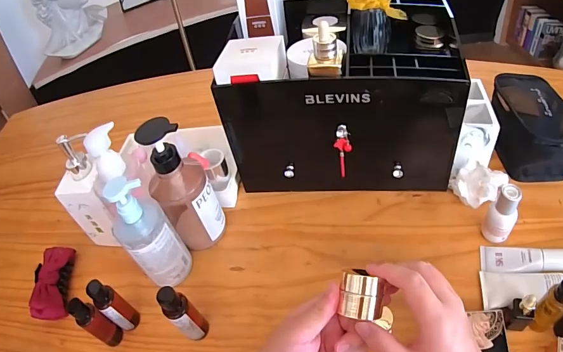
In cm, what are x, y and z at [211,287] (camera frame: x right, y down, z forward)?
(-9.4, 14.2, 49.2)

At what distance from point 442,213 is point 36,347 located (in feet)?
2.088

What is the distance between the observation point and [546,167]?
0.507m

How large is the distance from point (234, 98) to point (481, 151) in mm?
450

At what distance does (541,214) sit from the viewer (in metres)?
0.479

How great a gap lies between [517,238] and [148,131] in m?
0.492

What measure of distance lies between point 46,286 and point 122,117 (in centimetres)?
37.9

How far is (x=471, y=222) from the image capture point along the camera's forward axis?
490 mm

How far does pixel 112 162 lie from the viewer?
18.11 inches

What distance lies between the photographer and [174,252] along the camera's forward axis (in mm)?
476

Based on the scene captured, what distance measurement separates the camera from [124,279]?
1.747 feet

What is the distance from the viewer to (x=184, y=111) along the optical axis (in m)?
0.705

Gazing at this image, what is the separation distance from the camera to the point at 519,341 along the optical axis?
0.361 m

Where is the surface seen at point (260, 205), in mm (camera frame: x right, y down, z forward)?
(-30, 44, 576)

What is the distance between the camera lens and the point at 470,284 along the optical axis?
42.4 centimetres

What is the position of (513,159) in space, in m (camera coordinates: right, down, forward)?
(0.351, -0.035, 0.523)
